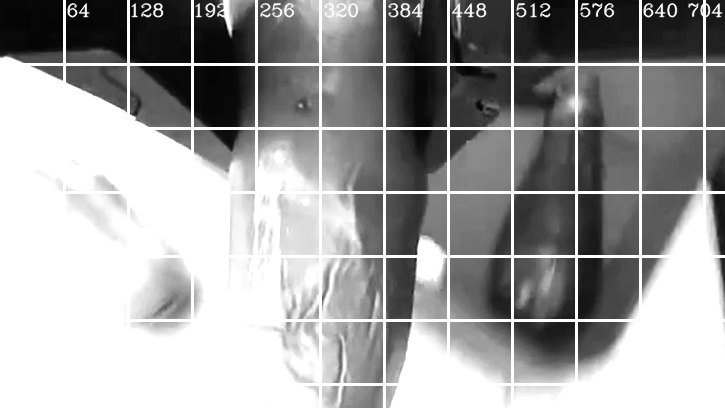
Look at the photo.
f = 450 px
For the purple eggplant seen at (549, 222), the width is 3.8 centimetres.
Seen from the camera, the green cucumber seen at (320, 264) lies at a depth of 8.1 centimetres.
